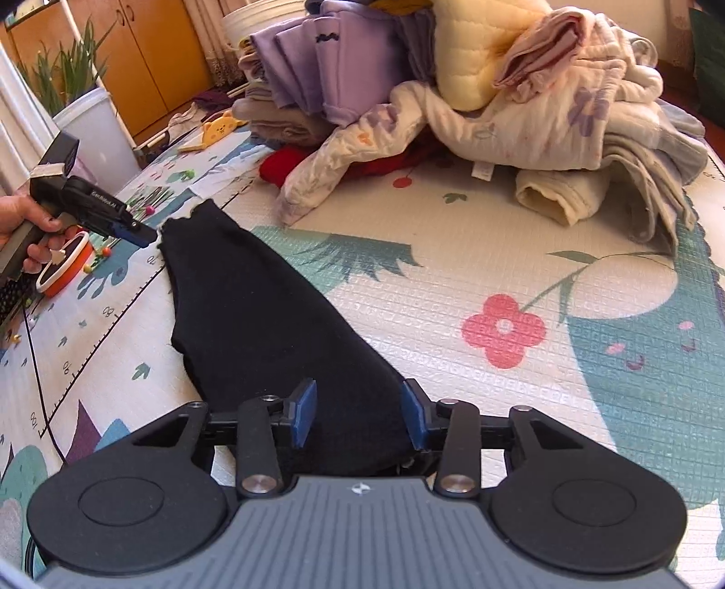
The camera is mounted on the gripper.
1. Work out how far the spot at pixel column 135, row 347 is from the camera's viewpoint. Answer in centimeters. Answer in a sentence.
Seen from the camera, the spot at pixel column 135, row 347 lies at a depth of 30.8 cm.
2. The spot at pixel column 462, row 110 or the spot at pixel column 344, row 345, which one's closer? Answer in a sentence.
Between the spot at pixel column 344, row 345 and the spot at pixel column 462, row 110, the one closer to the camera is the spot at pixel column 344, row 345.
3. What depth does the camera see the spot at pixel column 163, row 504 at? Answer in centimeters. Answer in a sentence.
The spot at pixel column 163, row 504 sits 4.5 cm from the camera.
4. Which has the larger distance to the camera, the spot at pixel column 95, row 131 or the spot at pixel column 318, row 264? Answer in a sentence.
Depth comparison of the spot at pixel column 95, row 131 and the spot at pixel column 318, row 264: the farther is the spot at pixel column 95, row 131.
5. How much distance separates the camera from the spot at pixel column 550, row 429? Answer in centimeters. Answer in a sentence.
The scene depth at the spot at pixel column 550, row 429 is 7.5 cm.
